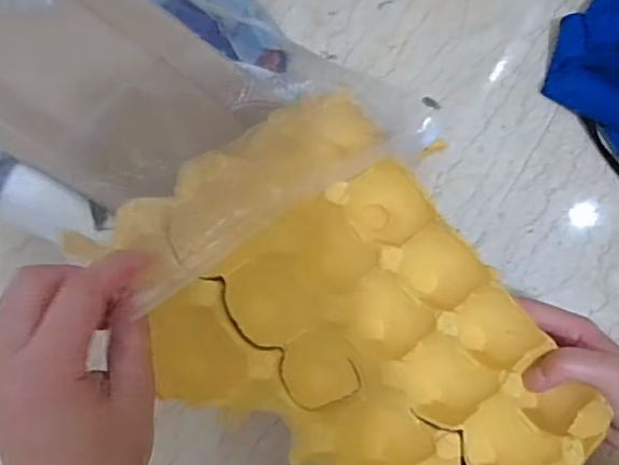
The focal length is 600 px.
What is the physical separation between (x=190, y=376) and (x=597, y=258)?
0.336 m

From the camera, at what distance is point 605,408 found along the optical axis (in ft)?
1.120

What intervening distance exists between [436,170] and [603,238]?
151 millimetres

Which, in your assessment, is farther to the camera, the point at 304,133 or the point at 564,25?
the point at 564,25

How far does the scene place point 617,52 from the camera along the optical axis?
0.472 meters

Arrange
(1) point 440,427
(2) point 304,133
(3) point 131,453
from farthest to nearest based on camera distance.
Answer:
(2) point 304,133 > (1) point 440,427 > (3) point 131,453

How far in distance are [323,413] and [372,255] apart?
9.5cm

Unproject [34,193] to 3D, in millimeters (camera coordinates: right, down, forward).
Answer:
(-179, -26, 423)

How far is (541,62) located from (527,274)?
18.3cm

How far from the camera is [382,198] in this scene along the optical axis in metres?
0.398

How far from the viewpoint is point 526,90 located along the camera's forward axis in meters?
0.500

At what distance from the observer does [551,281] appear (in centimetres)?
48.3

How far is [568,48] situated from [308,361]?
0.343 meters

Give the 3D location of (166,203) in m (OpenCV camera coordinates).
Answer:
(-0.080, -0.016, 0.357)

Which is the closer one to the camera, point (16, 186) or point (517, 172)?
point (16, 186)

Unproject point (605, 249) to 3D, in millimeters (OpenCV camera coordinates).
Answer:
(248, 14, 478)

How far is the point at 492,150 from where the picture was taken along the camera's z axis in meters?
0.496

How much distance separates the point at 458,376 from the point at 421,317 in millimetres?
44

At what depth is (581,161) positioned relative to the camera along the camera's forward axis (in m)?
0.486

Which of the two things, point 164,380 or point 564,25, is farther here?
point 564,25

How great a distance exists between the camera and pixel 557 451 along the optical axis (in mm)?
326

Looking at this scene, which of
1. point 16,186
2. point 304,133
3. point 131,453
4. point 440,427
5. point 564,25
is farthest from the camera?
point 564,25

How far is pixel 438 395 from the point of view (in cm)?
36.7
